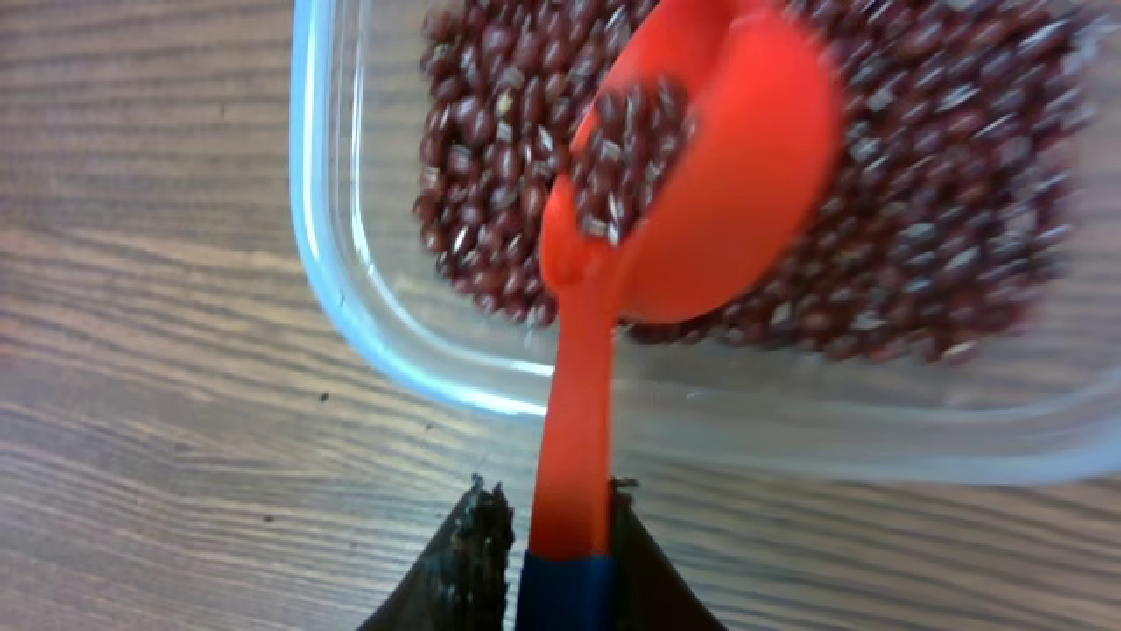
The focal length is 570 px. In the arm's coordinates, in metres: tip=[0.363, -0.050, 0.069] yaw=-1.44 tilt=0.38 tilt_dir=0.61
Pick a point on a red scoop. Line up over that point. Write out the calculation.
Red scoop: pixel (733, 49)
Going straight down, the gripper lands at: (555, 522)
Gap right in the image ≈ 0.030 m
Gap up in the image ≈ 0.088 m
Image right, in the arm's axes = (cos(yaw), sin(yaw)) = (cos(-1.44), sin(-1.44)) = (0.130, -0.991)
Image up, in the arm's axes = (-sin(yaw), cos(yaw)) = (0.991, 0.130)
Move = gap right · image right + gap up · image up = 0.030 · (0.130, -0.991) + 0.088 · (0.991, 0.130) = (0.091, -0.018) m
Goal = tip + move = (0.363, -0.050) + (0.091, -0.018) = (0.454, -0.068) m
Distance to move = √(0.091² + (-0.018)²) = 0.093 m
Lined up already (within 0.02 m)? 0.093 ≥ 0.02, so no
